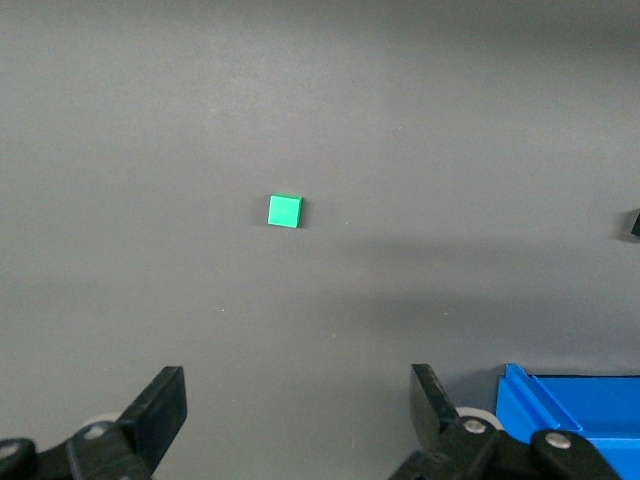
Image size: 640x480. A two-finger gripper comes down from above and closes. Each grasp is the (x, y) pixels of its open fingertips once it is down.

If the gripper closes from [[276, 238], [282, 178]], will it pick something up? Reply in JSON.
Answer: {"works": true}

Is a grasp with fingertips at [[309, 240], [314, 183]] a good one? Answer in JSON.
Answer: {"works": false, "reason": "misses"}

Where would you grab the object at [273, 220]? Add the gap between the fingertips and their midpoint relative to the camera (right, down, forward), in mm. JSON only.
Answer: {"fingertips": [[264, 207], [307, 212]], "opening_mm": 57, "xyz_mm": [-48, -44, 503]}

